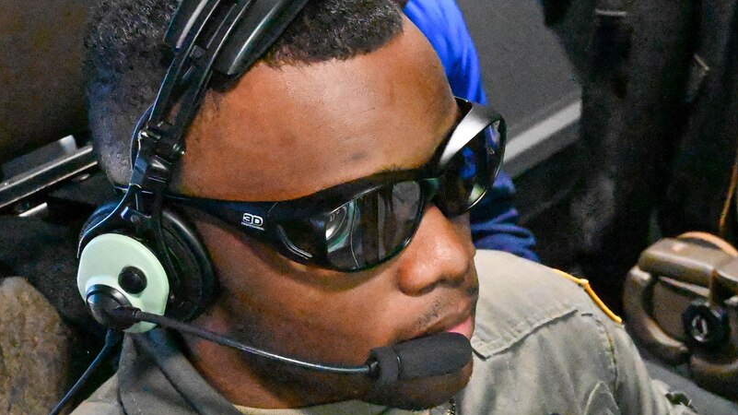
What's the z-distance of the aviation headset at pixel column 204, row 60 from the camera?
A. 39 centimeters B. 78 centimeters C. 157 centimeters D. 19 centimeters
B. 78 centimeters

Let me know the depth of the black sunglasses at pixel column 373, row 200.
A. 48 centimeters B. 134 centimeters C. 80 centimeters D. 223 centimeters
C. 80 centimeters

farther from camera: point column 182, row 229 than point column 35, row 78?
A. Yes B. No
B. No

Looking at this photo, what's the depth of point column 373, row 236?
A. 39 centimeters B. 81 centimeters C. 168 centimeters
B. 81 centimeters

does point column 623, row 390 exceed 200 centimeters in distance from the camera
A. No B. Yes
A. No

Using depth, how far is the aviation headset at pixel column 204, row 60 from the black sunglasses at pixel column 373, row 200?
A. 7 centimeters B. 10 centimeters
B. 10 centimeters

